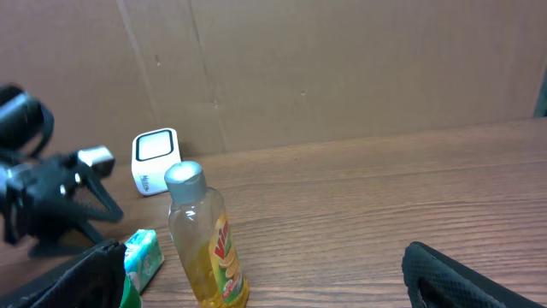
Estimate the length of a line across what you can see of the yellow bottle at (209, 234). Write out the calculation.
Real span: about 4.7 cm
Edge pixels: (175, 245), (229, 229)
Span in the image = sqrt((229 - 175)^2 + (245 - 229)^2) = 56 px
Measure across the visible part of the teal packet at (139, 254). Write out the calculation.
Real span: about 5.1 cm
Edge pixels: (126, 241), (156, 270)
Span in the image = sqrt((156 - 126)^2 + (270 - 241)^2) = 42 px
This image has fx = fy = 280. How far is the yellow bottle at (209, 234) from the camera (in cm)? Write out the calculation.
Distance from the camera = focal length * real span / span in the image = 280 * 4.7 / 56 = 23.5 cm
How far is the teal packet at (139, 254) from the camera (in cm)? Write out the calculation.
Distance from the camera = focal length * real span / span in the image = 280 * 5.1 / 42 = 34.0 cm
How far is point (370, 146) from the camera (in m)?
0.575
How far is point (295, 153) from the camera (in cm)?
60.0
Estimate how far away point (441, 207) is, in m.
0.375
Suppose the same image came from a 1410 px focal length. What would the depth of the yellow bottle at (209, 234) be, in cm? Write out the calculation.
Distance from the camera = focal length * real span / span in the image = 1410 * 4.7 / 56 = 118.3 cm
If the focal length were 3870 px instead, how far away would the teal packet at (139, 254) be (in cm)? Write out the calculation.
Distance from the camera = focal length * real span / span in the image = 3870 * 5.1 / 42 = 469.9 cm
